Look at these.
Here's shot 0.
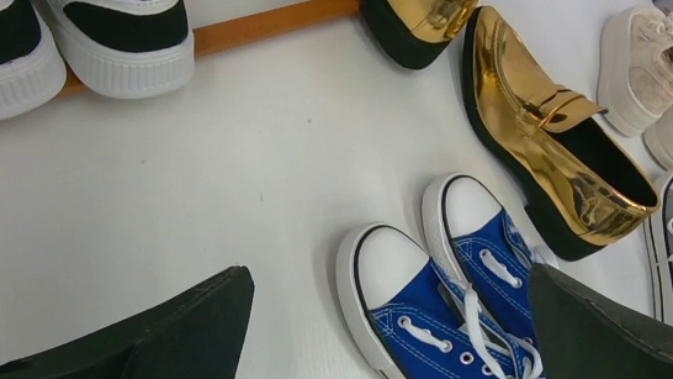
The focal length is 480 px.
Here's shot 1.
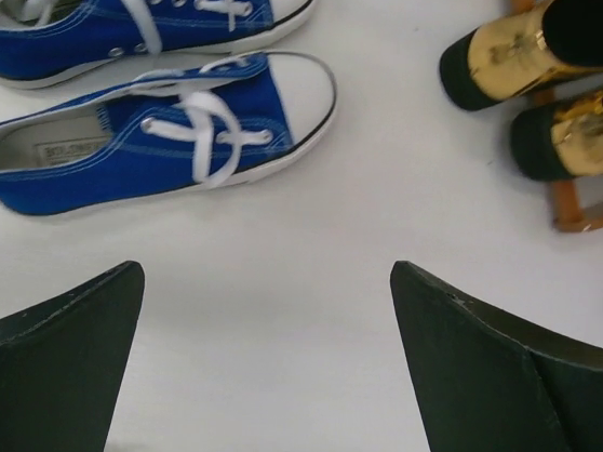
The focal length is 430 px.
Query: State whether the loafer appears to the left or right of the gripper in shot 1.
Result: Right.
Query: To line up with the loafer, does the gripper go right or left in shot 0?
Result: Right.
